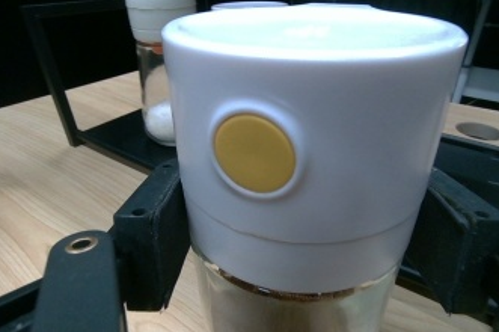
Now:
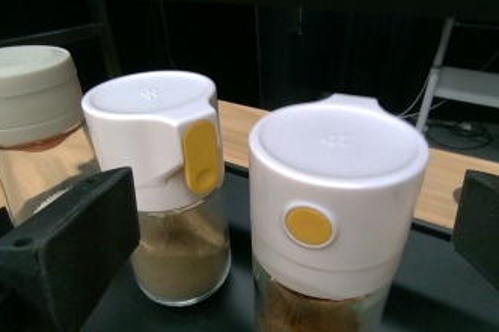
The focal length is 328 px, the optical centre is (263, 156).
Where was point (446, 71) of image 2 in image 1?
[475, 71]
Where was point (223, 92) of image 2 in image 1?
hidden
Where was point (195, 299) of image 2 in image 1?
hidden
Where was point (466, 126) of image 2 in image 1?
hidden
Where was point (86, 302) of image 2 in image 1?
on the gripper
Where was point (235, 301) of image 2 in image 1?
hidden
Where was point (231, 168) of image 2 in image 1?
hidden
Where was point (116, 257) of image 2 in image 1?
on the gripper
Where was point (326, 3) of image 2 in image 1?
out of view
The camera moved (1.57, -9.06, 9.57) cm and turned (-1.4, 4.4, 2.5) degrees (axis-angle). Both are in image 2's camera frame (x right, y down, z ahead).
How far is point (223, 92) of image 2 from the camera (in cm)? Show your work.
Same point in image 1: hidden, so can't triangulate
Estimated depth ~ 147.1 cm
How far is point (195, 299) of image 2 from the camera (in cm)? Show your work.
Same point in image 1: hidden, so can't triangulate
Estimated depth ~ 19.1 cm
